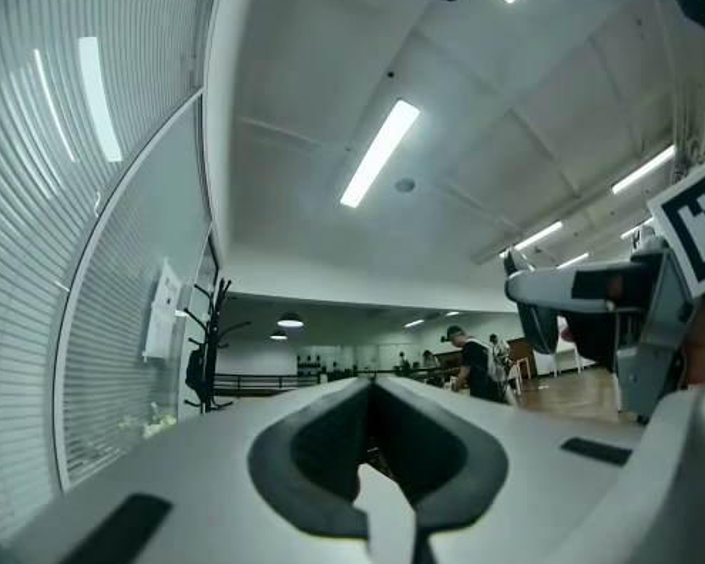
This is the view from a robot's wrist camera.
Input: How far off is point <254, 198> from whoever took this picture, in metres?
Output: 2.966 m
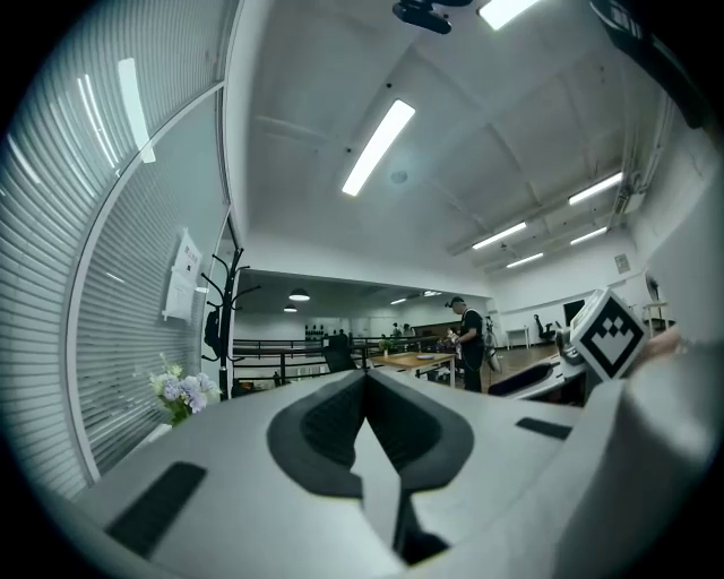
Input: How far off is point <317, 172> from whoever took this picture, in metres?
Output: 2.354 m
